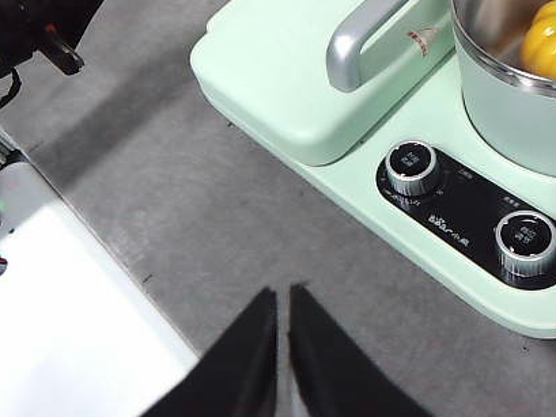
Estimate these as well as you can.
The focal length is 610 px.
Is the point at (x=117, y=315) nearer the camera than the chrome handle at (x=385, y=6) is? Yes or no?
no
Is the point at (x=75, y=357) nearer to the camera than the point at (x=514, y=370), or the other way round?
the point at (x=514, y=370)
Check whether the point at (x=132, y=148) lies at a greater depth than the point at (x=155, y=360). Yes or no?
yes
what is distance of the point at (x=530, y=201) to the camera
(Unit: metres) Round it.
0.38m
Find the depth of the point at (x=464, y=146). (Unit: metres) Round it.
0.41m
